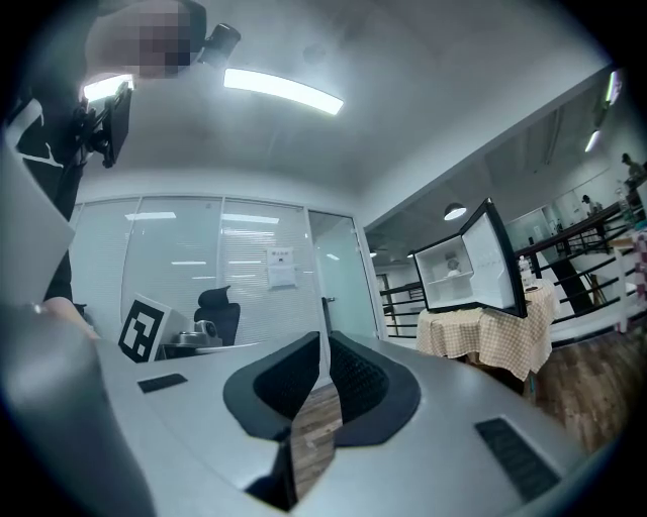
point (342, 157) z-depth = 247.5 centimetres
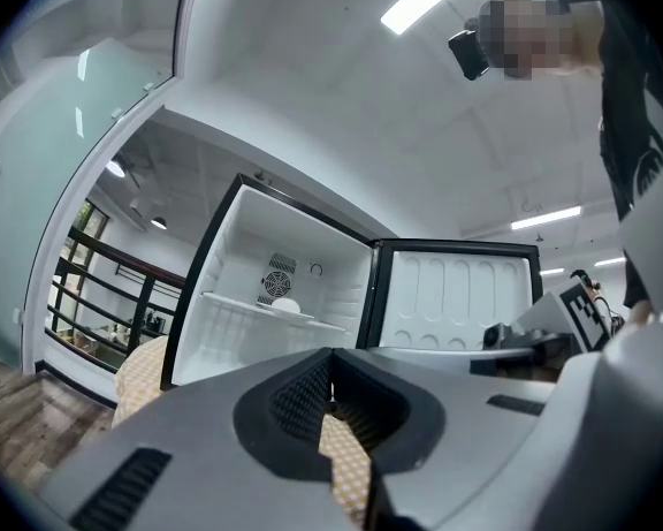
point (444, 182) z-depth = 269.6 centimetres
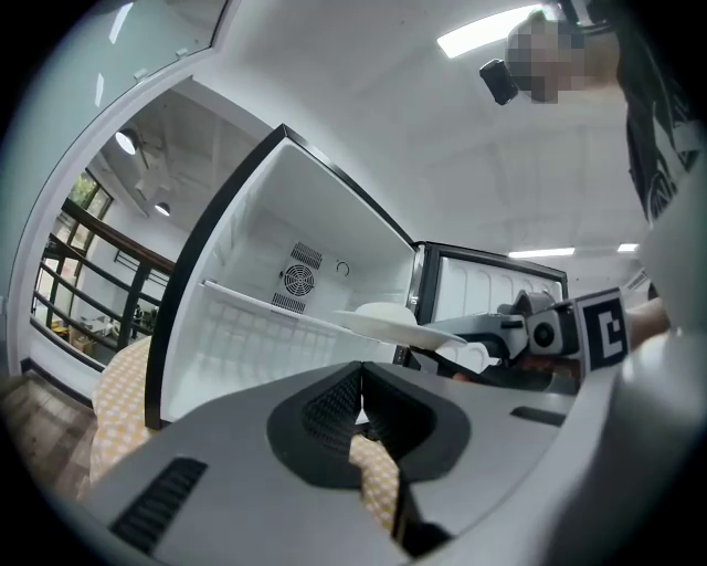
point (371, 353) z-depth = 38.1 centimetres
